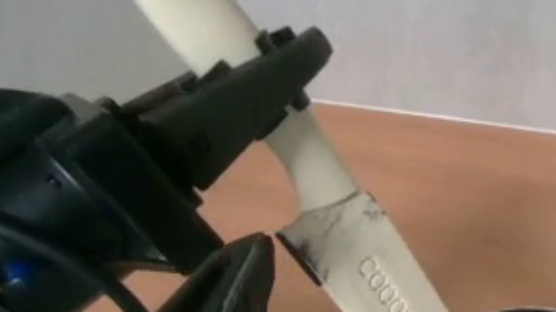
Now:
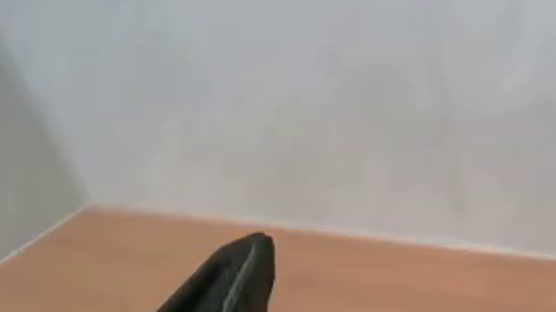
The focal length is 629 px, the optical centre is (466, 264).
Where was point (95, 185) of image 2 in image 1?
hidden
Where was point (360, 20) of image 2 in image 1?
out of view
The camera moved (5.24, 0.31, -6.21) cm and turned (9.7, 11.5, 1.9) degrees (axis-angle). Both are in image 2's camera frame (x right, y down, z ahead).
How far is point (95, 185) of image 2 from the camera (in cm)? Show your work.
In image 1: hidden, so can't triangulate
Depth by eye ≈ 116.8 cm
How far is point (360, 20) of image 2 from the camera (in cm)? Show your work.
In image 1: out of view, so can't triangulate
Depth by eye ≈ 74.9 cm
